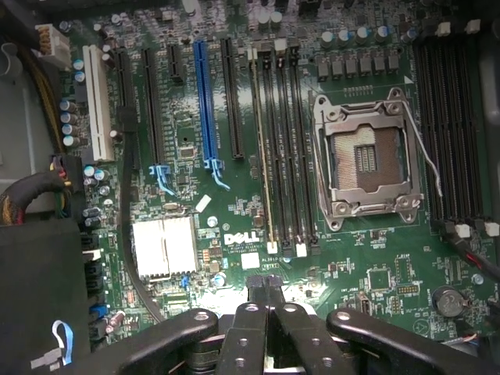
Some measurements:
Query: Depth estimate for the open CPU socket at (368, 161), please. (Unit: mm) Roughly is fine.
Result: around 232 millimeters
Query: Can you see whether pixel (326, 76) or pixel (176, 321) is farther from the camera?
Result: pixel (326, 76)
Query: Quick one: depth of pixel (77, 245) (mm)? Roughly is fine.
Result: around 215 millimeters
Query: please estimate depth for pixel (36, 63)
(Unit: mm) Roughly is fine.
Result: around 216 millimeters
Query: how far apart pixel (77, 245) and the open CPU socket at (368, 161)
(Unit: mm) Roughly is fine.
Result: around 220 millimeters
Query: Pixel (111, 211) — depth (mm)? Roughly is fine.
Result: around 242 millimeters
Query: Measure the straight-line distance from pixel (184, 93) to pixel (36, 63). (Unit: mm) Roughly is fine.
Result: around 105 millimeters
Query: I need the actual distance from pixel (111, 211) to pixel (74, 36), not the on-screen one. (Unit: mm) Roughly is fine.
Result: around 142 millimeters
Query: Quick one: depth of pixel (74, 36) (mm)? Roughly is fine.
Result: around 242 millimeters
